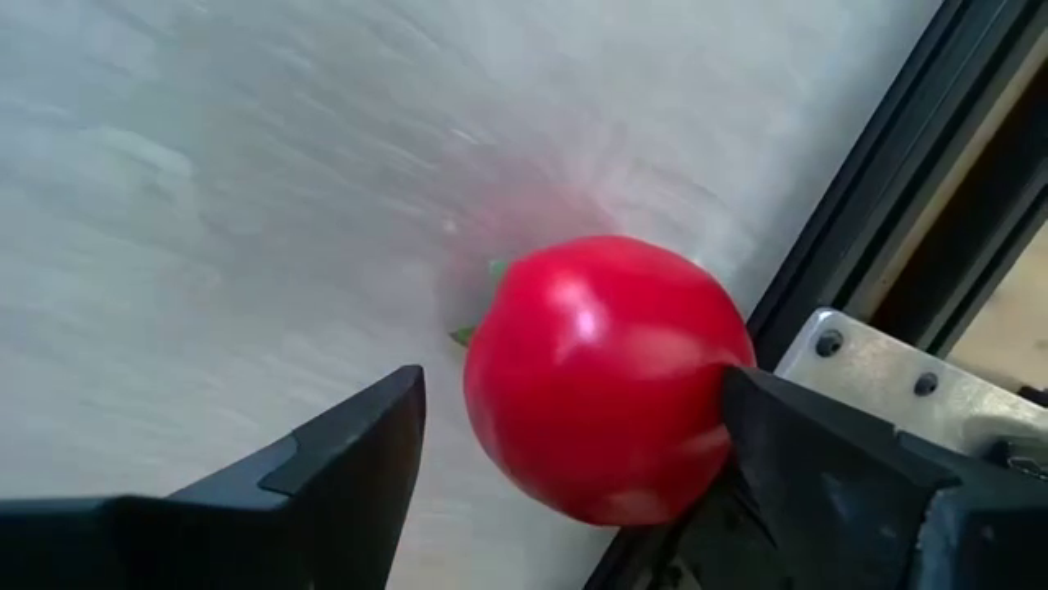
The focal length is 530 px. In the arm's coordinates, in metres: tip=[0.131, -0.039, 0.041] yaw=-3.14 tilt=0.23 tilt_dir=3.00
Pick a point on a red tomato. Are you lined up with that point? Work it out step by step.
Red tomato: at (605, 377)
Going straight down, the gripper lands at: (583, 387)
Error right in the picture: about 0.004 m
Error up in the picture: about 0.001 m
Picture right, in the arm's axes = (cos(yaw), sin(yaw)) = (cos(-3.14), sin(-3.14)) = (-1.000, -0.002)
Picture up, in the arm's axes = (-sin(yaw), cos(yaw)) = (0.002, -1.000)
Move = error right * picture right + error up * picture up = 0.004 * (-1.000, -0.002) + 0.001 * (0.002, -1.000) = (-0.004, -0.001) m
New position = tip + move = (0.131, -0.039) + (-0.004, -0.001) = (0.127, -0.040) m
Length of the move = sqrt((-0.004)^2 + (-0.001)^2) = 0.004 m
Lined up (within 0.02 m)? 0.004 < 0.02, so yes
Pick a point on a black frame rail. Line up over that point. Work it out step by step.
Black frame rail: at (917, 181)
Going straight down, the gripper lands at: (583, 387)
Error right in the picture: about 0.125 m
Error up in the picture: about 0.029 m
Picture right, in the arm's axes = (cos(yaw), sin(yaw)) = (cos(-3.14), sin(-3.14)) = (-1.000, -0.002)
Picture up, in the arm's axes = (-sin(yaw), cos(yaw)) = (0.002, -1.000)
Move = error right * picture right + error up * picture up = 0.125 * (-1.000, -0.002) + 0.029 * (0.002, -1.000) = (-0.125, -0.029) m
New position = tip + move = (0.131, -0.039) + (-0.125, -0.029) = (0.006, -0.068) m
Length of the move = sqrt((-0.125)^2 + (-0.029)^2) = 0.128 m
Lined up already (within 0.02 m)? 0.128 >= 0.02, so no
